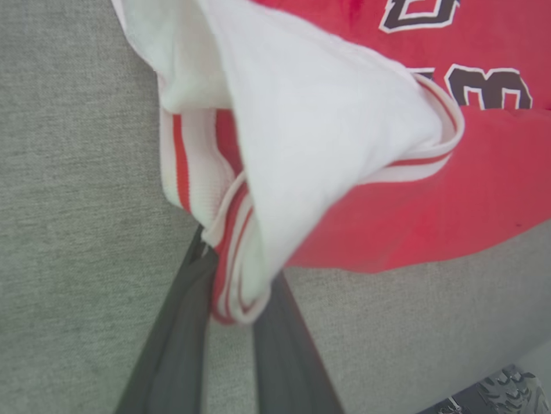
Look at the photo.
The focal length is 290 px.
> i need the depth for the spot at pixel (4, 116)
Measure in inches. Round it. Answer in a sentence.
The range from the camera to the spot at pixel (4, 116) is 4in.
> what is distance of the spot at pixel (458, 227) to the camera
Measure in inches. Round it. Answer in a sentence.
From where the picture was taken, the spot at pixel (458, 227) is about 7in away.
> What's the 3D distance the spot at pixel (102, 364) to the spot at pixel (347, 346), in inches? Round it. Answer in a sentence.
The estimated distance from the spot at pixel (347, 346) to the spot at pixel (102, 364) is 5in.
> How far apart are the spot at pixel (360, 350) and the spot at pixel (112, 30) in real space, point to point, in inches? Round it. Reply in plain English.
Straight-line distance, the spot at pixel (360, 350) to the spot at pixel (112, 30): 8in.
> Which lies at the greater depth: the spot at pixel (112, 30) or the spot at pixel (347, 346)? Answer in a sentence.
Comparing the spot at pixel (347, 346) and the spot at pixel (112, 30), the more distant object is the spot at pixel (347, 346).
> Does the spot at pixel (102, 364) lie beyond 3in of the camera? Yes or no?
yes
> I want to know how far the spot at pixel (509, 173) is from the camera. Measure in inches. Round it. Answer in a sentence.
The spot at pixel (509, 173) appears at a camera distance of 7in.
